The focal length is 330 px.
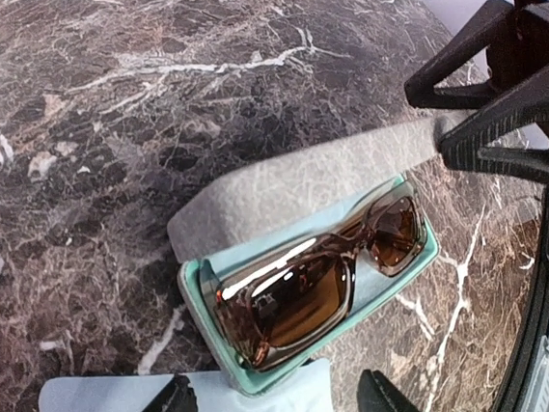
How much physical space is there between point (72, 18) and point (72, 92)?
65 mm

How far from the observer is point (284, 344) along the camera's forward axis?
0.13m

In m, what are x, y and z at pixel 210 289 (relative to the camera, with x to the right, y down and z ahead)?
(-0.024, 0.032, 0.122)

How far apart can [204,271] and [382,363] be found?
0.399 feet

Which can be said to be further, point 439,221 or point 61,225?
point 439,221

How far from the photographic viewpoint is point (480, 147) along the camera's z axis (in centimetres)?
11.6

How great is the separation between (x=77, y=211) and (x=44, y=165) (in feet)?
0.10

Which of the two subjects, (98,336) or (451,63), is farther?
(451,63)

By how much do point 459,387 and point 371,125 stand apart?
0.21m

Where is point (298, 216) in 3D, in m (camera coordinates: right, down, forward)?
(0.006, 0.003, 0.085)

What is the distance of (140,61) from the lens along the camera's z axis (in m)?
0.17

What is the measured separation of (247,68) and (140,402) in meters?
0.20

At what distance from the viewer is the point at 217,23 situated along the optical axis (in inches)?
8.43

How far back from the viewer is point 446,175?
0.27 m

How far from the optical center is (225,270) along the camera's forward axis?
12.3 cm

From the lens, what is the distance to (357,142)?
9.9cm

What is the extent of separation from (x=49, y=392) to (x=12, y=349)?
0.077 feet

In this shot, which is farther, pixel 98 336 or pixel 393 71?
pixel 393 71

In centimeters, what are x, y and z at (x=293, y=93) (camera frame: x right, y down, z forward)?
(1.3, -7.7, 21.9)

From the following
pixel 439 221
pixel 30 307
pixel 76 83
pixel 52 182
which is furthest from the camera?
pixel 439 221

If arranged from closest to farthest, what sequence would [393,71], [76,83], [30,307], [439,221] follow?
[30,307]
[76,83]
[439,221]
[393,71]

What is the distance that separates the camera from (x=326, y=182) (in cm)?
9.1

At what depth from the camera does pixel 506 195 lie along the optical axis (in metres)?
0.33
